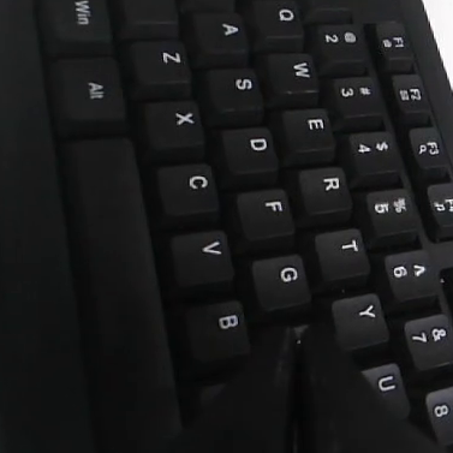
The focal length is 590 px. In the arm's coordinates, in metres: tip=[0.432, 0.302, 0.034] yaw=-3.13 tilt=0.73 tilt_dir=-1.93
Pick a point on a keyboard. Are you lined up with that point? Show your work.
Keyboard: pixel (220, 155)
Where the gripper would land, going straight down: (259, 403)
Error right in the image: about -0.012 m
Error up in the image: about 0.065 m
Image right, in the arm's axes = (cos(yaw), sin(yaw)) = (cos(-3.13), sin(-3.13)) = (-1.000, -0.012)
Image up, in the arm's axes = (-sin(yaw), cos(yaw)) = (0.012, -1.000)
Move = error right * image right + error up * image up = -0.012 * (-1.000, -0.012) + 0.065 * (0.012, -1.000) = (0.013, -0.065) m
Target = tip + move = (0.432, 0.302) + (0.013, -0.065) = (0.445, 0.237) m
Distance to move = sqrt(0.013^2 + (-0.065)^2) = 0.066 m
Lined up (within 0.02 m)? 0.066 >= 0.02, so no
